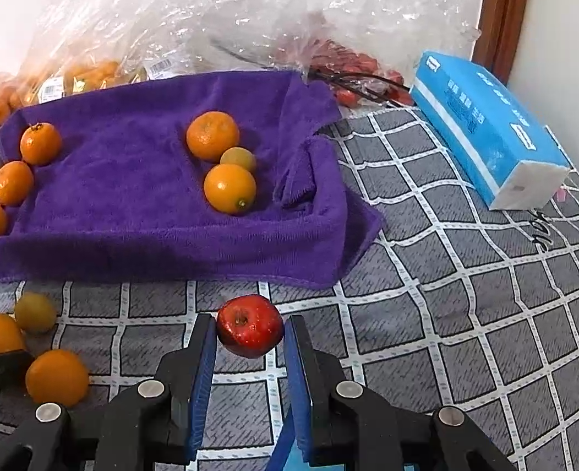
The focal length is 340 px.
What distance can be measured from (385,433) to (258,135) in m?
0.258

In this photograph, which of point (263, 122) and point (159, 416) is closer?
point (159, 416)

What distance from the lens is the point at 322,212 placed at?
0.183 m

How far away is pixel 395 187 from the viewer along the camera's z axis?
0.825ft

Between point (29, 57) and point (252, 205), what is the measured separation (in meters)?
0.405

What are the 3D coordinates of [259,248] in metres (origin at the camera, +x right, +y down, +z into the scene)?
(-0.016, 0.007, 0.177)

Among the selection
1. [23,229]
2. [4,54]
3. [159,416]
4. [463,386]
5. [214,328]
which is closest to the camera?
[159,416]

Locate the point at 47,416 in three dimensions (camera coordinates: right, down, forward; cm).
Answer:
(-5.2, 4.0, 5.3)

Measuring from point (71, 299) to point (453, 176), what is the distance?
0.286 metres

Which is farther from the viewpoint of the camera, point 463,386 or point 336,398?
point 463,386

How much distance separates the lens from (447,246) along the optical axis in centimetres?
20.4

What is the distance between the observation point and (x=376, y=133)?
0.292 m

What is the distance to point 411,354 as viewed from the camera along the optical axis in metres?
0.161

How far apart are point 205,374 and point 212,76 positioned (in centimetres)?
29.0

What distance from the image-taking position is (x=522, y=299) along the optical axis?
18.3cm

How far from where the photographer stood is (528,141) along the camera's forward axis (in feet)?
0.668

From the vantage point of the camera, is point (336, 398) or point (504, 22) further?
point (504, 22)

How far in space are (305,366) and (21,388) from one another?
0.175m

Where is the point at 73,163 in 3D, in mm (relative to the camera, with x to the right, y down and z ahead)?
(-195, -67, 259)

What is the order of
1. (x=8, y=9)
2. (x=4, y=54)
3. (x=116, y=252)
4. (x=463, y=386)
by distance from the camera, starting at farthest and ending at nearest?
(x=4, y=54) → (x=8, y=9) → (x=116, y=252) → (x=463, y=386)

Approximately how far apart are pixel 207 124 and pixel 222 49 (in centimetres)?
13.7

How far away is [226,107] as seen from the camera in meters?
0.291

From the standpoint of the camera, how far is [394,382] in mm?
153
